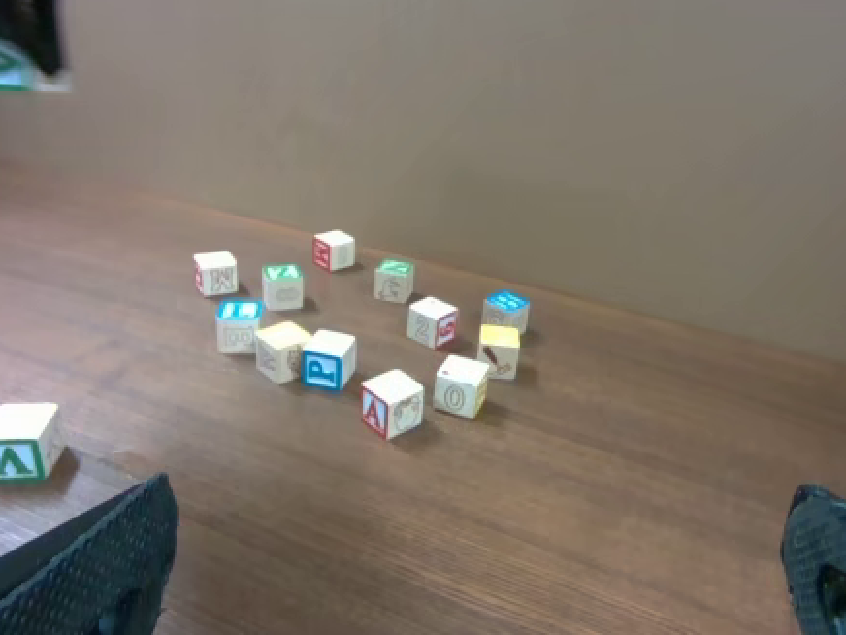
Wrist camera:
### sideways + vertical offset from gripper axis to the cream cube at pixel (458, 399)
Left 0.017 m, down 0.178 m

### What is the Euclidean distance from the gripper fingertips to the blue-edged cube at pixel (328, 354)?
0.355 m

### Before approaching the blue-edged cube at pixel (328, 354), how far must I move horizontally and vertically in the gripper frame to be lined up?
Left 0.107 m, down 0.153 m

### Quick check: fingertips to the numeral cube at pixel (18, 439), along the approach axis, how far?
0.188 m

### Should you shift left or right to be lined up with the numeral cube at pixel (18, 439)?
Left

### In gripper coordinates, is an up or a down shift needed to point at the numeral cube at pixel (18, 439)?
Down

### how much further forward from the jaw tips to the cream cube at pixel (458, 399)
0.285 m

